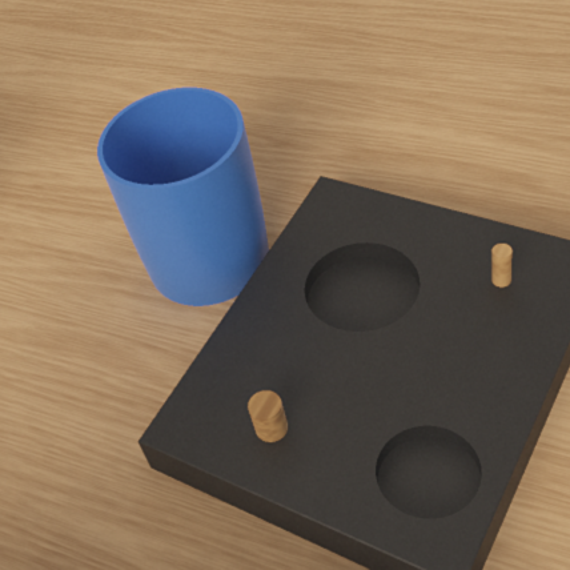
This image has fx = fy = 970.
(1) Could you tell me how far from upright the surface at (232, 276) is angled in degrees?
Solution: 3
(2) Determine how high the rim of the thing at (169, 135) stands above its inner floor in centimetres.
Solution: 6.7
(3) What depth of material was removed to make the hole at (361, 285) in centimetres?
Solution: 0.8
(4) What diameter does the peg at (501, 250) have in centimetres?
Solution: 0.7
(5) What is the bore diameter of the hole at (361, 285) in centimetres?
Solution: 4.3
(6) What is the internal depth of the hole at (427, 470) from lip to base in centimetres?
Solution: 0.7
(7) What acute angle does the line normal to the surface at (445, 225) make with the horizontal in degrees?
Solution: 90
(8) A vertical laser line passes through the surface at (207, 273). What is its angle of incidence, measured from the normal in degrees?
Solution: 87
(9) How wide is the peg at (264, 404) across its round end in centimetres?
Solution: 1.1
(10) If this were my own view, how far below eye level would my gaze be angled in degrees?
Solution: 49
